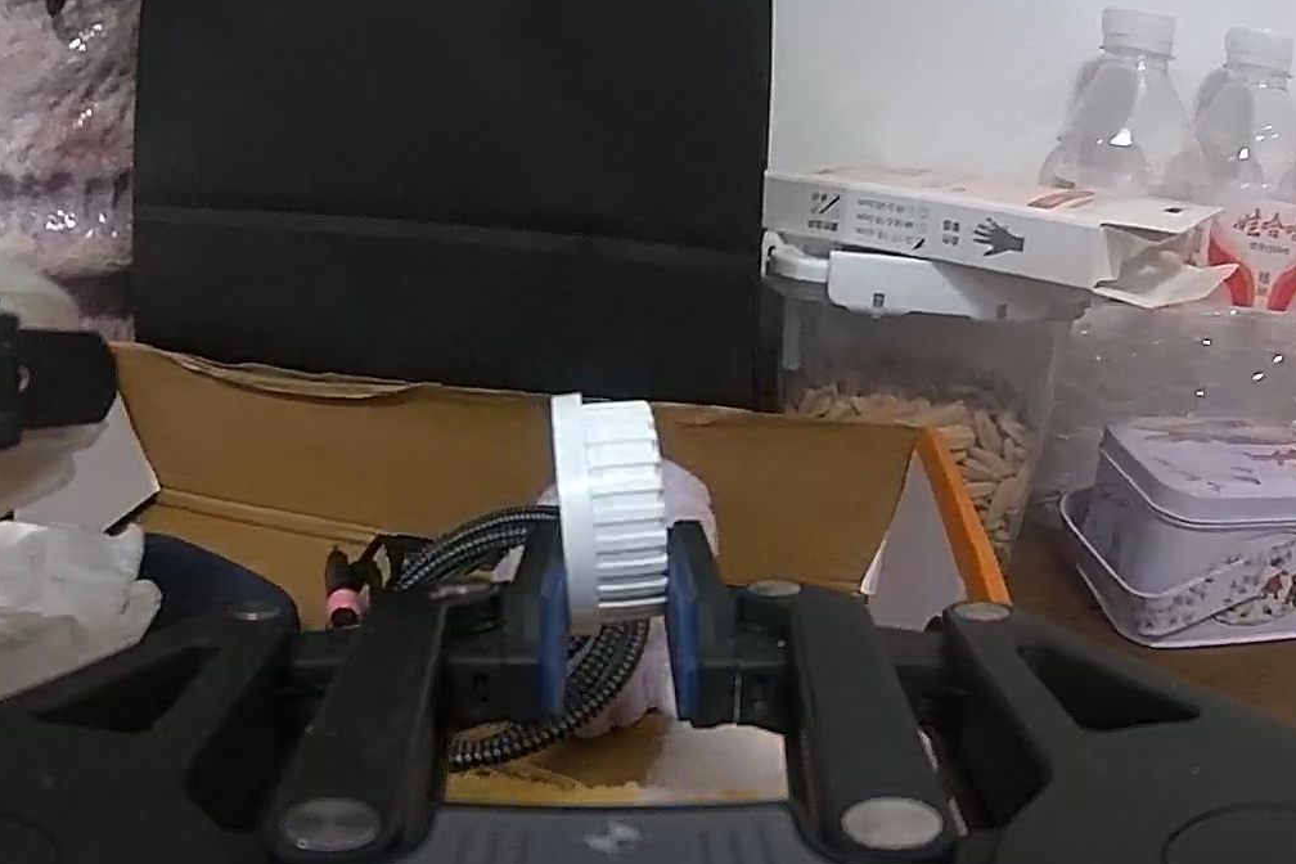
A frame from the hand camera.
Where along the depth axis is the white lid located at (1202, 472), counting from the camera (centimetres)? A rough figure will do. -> 29
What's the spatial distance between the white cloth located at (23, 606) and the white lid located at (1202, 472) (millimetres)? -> 370
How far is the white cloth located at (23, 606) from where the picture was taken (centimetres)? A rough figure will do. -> 20
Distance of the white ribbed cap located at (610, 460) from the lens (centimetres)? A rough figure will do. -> 13
